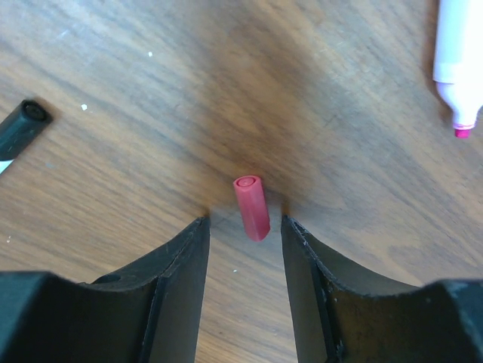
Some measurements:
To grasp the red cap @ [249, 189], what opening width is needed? ~1.2 cm.
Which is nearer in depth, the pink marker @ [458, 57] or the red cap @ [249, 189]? The pink marker.
